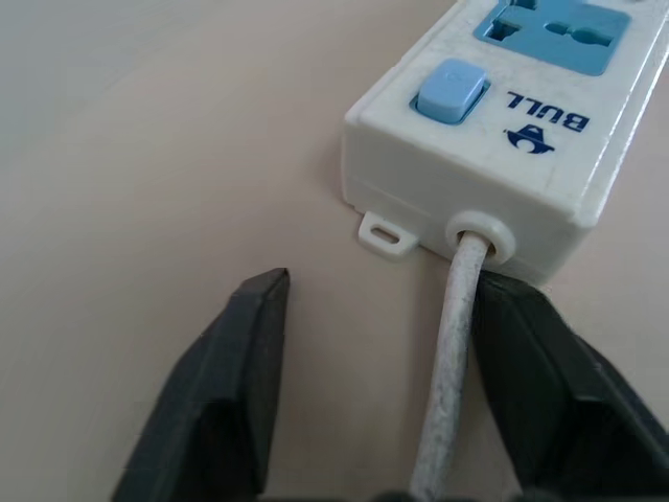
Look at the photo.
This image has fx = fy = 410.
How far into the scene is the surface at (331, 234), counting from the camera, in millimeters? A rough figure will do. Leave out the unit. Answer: 115
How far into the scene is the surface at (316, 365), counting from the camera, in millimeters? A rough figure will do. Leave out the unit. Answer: 94
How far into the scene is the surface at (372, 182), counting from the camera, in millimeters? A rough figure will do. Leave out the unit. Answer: 104
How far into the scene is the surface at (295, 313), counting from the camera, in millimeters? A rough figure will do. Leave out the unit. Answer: 102
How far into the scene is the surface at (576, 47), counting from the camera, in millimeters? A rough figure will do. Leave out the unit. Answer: 107
